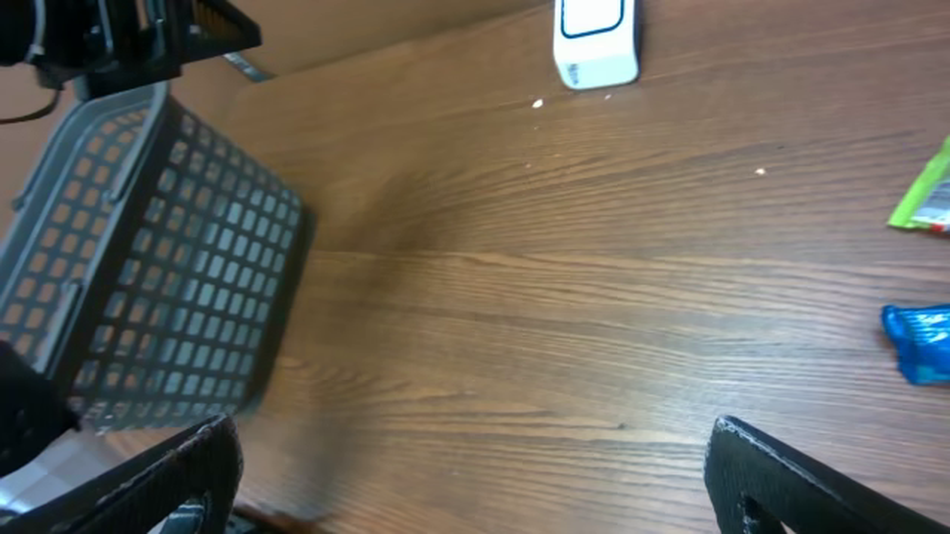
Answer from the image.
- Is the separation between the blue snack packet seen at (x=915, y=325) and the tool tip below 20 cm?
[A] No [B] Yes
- [A] No
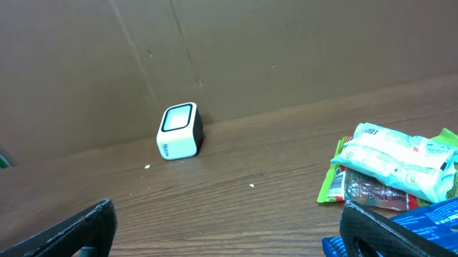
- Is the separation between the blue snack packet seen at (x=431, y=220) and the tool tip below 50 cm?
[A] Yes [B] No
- [A] Yes
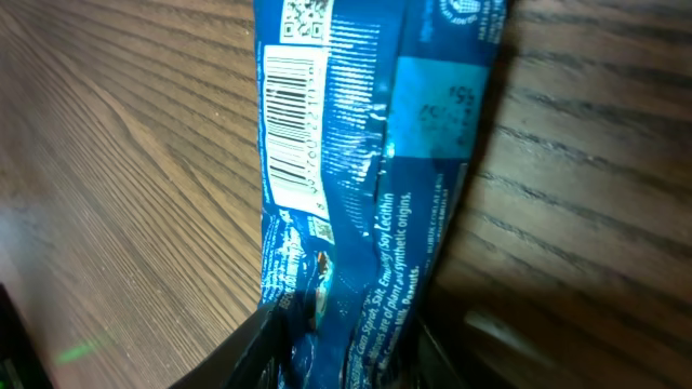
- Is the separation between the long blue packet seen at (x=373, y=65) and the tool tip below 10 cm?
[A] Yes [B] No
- [A] Yes
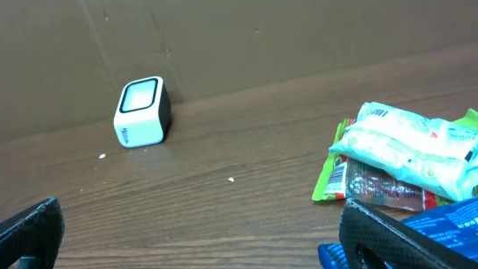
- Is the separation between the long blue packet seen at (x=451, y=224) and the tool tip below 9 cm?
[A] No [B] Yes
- [A] No
